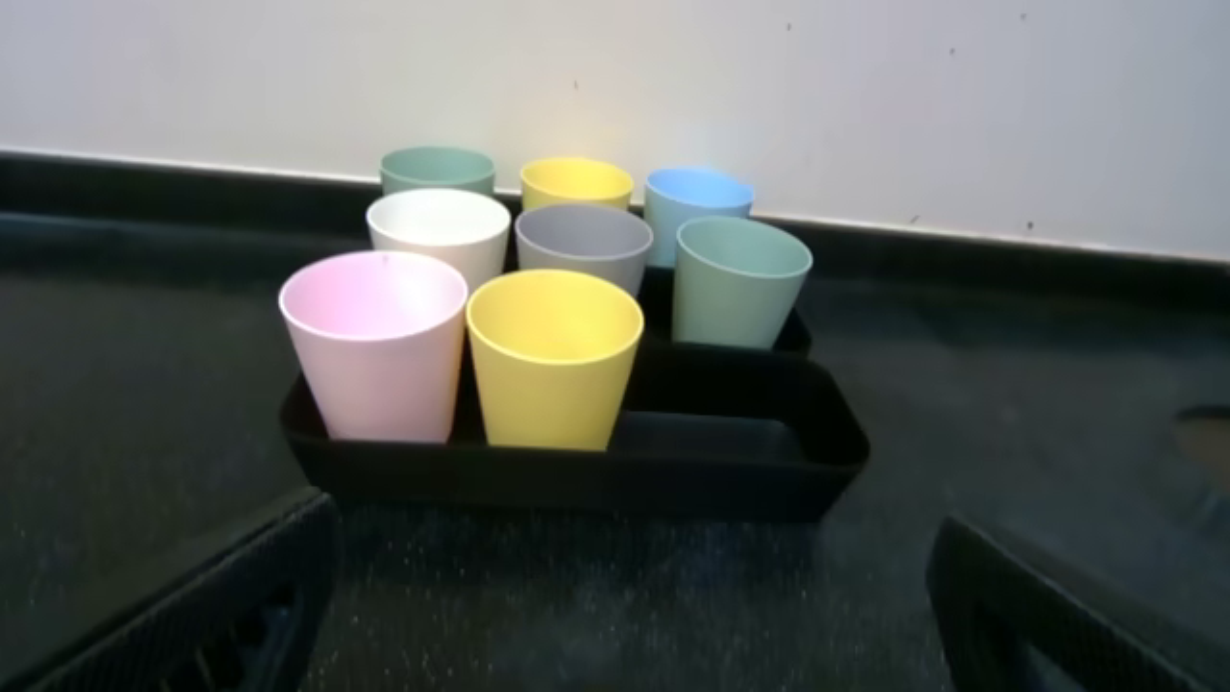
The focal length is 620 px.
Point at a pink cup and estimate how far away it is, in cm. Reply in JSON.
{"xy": [373, 304], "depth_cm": 30.6}
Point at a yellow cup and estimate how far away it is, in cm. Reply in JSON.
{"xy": [552, 318], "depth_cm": 31.7}
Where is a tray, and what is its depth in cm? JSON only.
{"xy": [737, 441], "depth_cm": 35.6}
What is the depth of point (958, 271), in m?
0.54
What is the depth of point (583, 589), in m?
0.26
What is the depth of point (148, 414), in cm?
32.4
